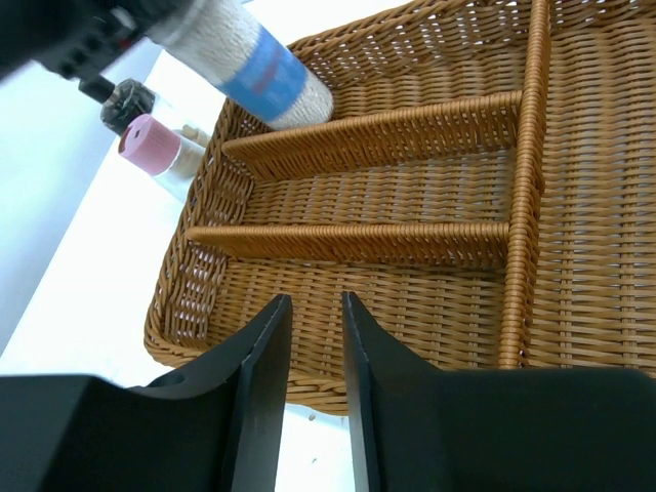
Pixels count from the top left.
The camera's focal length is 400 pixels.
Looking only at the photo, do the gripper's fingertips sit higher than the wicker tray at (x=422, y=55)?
No.
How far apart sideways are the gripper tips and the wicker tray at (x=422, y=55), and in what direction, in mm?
Roughly 84mm right.
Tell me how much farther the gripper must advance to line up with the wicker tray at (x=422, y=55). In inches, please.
That'd be 10.0in.
